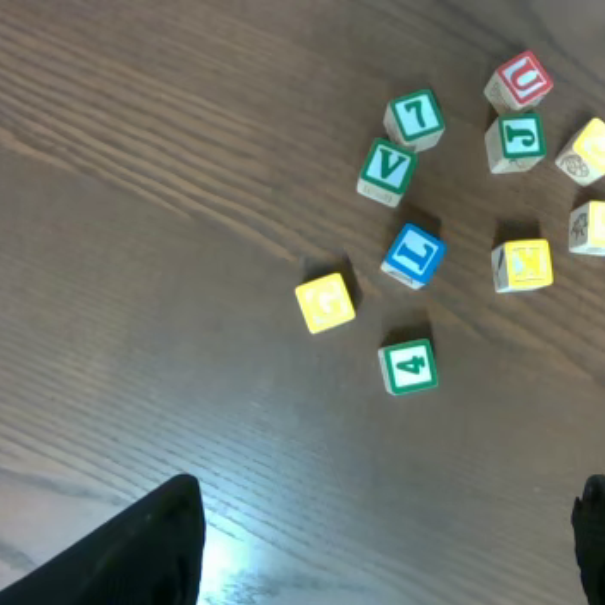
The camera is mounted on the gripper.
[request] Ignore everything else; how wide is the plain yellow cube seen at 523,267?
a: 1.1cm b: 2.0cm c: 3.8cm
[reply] c
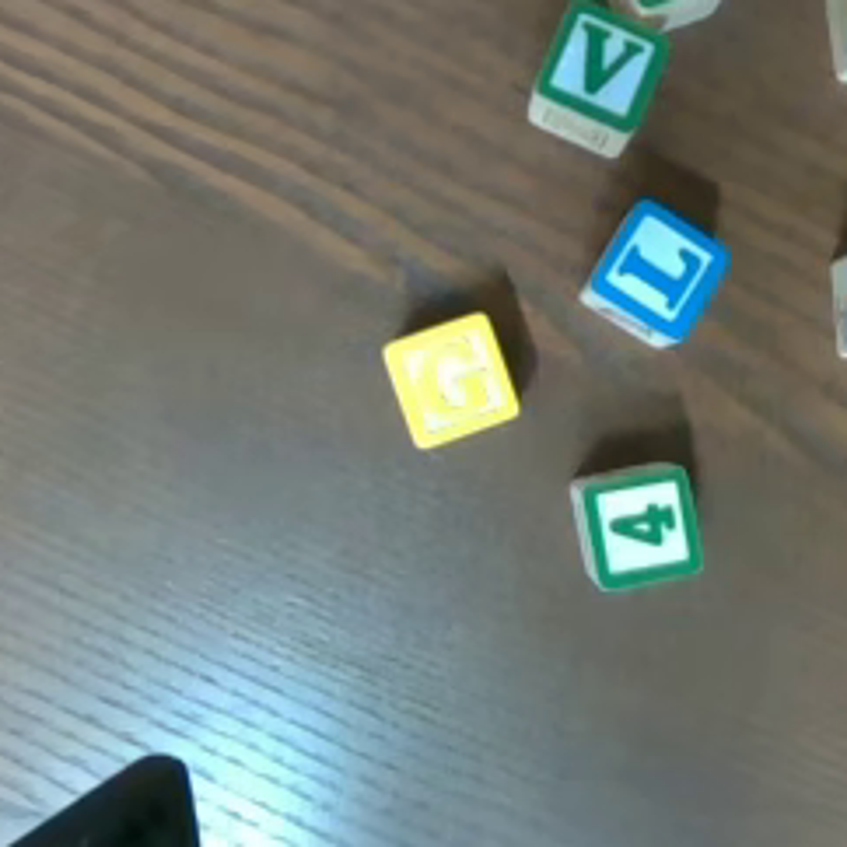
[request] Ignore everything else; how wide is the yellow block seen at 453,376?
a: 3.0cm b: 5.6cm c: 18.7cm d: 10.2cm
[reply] a
